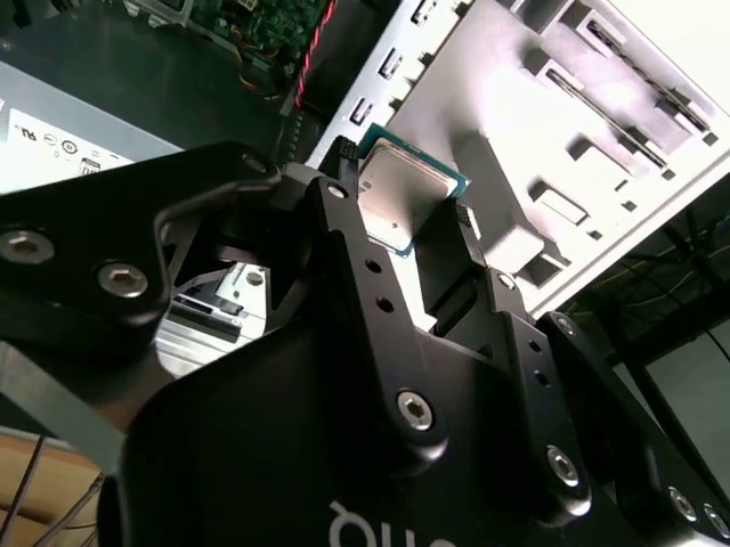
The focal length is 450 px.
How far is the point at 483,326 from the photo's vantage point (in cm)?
11.4

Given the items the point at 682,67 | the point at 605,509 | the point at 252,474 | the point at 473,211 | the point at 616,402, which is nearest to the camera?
the point at 252,474

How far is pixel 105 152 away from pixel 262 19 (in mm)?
155

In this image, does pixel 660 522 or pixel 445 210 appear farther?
pixel 445 210

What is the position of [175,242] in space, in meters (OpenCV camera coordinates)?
(-0.037, -0.006, 0.090)

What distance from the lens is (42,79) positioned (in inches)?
7.56

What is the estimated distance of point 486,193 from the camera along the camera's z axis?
12.23 inches

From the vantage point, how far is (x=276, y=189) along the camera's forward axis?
0.369 ft

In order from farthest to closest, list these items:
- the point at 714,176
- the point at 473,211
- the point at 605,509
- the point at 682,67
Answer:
the point at 714,176 → the point at 682,67 → the point at 473,211 → the point at 605,509

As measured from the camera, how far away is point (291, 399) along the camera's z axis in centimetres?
6.8

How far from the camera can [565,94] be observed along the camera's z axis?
346mm

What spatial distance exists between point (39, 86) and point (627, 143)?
395 millimetres

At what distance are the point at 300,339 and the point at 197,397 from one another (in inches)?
0.86

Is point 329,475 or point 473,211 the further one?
point 473,211

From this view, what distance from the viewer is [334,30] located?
17.7cm

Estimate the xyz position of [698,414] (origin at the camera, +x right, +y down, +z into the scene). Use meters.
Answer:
(0.957, 0.406, 1.271)

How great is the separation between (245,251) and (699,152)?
435 mm

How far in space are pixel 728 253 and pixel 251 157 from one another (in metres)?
1.897

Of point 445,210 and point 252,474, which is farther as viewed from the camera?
point 445,210

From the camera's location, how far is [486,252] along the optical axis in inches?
10.69

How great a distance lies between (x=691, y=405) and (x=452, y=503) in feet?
5.188

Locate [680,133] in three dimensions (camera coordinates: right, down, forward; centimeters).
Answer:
(26.0, -11.3, 36.6)

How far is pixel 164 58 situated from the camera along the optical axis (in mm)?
263
